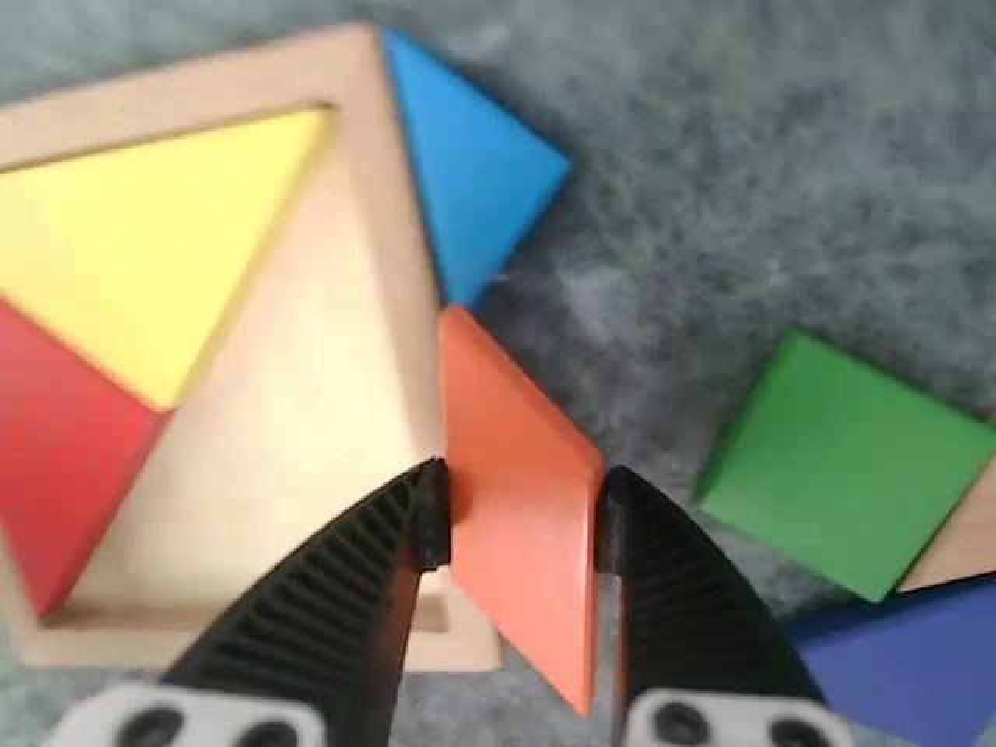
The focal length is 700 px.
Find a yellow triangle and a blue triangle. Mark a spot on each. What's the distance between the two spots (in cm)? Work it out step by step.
Yellow triangle: at (139, 234), depth ≈ 13.4 cm
Blue triangle: at (467, 171), depth ≈ 11.7 cm
Offset across the image ≈ 6.4 cm
Depth offset = 13.4 - 11.7 = 1.7 cm
Straight-line distance = √(offset across the image² + depth offset²) = √(6.4² + 1.7²) = 6.6 cm
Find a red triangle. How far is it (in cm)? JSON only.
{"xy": [64, 450], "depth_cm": 15.3}
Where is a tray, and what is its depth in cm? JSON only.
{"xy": [396, 234], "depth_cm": 12.2}
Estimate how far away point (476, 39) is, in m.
0.12
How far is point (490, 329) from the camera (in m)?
0.13
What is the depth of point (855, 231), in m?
0.12
